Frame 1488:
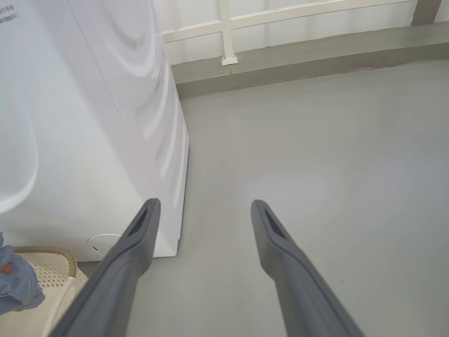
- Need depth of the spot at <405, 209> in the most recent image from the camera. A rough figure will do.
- The depth is 53 cm.
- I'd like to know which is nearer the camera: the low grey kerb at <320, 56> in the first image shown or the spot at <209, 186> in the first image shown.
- The spot at <209, 186> in the first image shown is nearer.
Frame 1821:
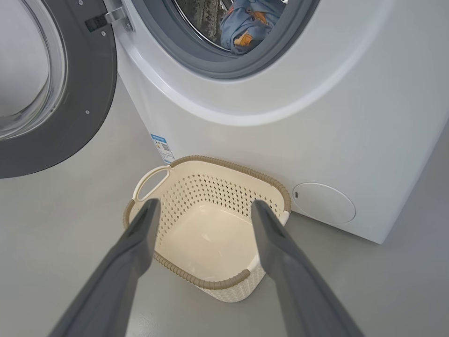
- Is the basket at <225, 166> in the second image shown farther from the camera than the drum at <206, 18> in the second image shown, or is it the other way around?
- The drum is the more distant one.
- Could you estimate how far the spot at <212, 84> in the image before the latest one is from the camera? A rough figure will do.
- About 105 cm from the camera.
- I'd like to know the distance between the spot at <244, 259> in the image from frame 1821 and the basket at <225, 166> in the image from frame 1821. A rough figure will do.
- They're about 20 cm apart.
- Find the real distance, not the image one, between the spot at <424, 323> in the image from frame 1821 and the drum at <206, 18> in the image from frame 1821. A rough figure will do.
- About 77 cm apart.
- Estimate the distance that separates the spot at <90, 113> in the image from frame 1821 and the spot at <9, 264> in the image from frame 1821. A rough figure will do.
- Roughly 54 cm in a straight line.
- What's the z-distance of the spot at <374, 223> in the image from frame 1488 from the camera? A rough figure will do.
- Roughly 51 cm from the viewpoint.
